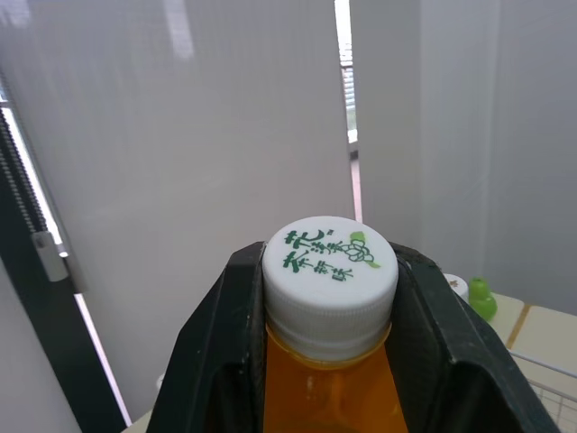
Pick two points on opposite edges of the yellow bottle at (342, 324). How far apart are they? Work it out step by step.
Physical size ≈ 2.7 cm
Edges: (268, 325), (390, 324)
Size in the image = sqrt((390 - 268)^2 + (325 - 324)^2) = 122 px
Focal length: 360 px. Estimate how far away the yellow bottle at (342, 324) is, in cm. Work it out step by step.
Distance from the camera = focal length * physical size / size in the image = 360 * 2.7 / 122 = 8.0 cm
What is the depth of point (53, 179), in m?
0.534
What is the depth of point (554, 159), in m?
0.802
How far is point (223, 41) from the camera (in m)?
0.694
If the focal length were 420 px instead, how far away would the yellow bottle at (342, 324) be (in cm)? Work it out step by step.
Distance from the camera = focal length * physical size / size in the image = 420 * 2.7 / 122 = 9.3 cm
